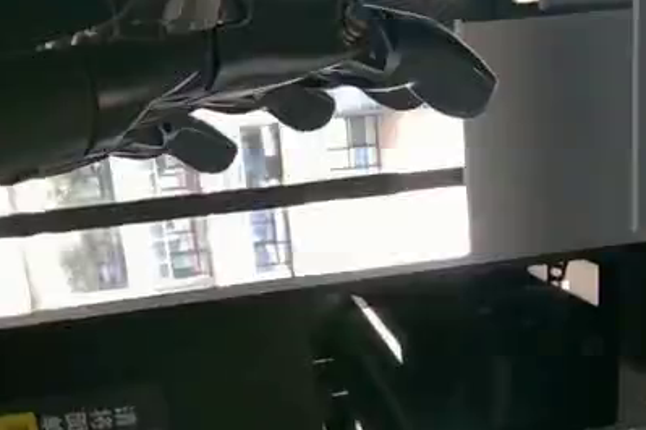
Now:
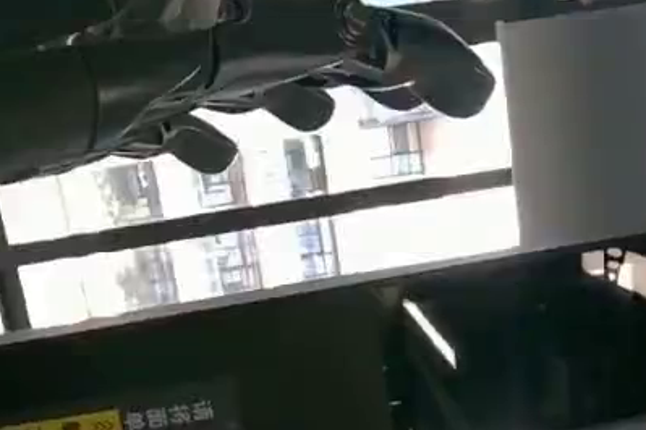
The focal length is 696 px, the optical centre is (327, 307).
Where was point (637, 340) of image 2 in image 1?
[573, 356]
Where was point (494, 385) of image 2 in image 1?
[430, 397]
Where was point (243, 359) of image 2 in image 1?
[175, 363]
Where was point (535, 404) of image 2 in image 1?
[469, 417]
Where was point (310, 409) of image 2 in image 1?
[242, 416]
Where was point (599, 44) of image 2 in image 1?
[555, 50]
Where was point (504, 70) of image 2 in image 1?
hidden
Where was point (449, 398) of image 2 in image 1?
[384, 408]
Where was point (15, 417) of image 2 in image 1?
out of view
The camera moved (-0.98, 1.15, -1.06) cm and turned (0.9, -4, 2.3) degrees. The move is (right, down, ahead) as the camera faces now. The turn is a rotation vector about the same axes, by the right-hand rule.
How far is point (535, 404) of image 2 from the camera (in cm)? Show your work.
Match in image 1: (469, 417)
Lens distortion: small
Without the rotation = (469, 417) rotated by (-0.9, 4, -2.3) degrees = (526, 423)
Shift in y = 423 - 404 = 19 px
Pixels from centre = 423 - 307 = 116 px
Depth = (focal length · move down - pixels from centre · move ahead) / shift = (696 · 1.15 - 116 · (-1.06)) / 19 = (800.4 - (-122.96)) / 19 = 923.36 / 19 = 48.6 cm
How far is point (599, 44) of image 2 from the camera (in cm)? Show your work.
Match in image 1: (555, 50)
Lens distortion: small
Without the rotation = (555, 50) rotated by (-0.9, 4, -2.3) degrees = (598, 46)
Shift in y = 46 - 44 = 2 px, too small to triangulate
Depth ≈ 218.9 cm
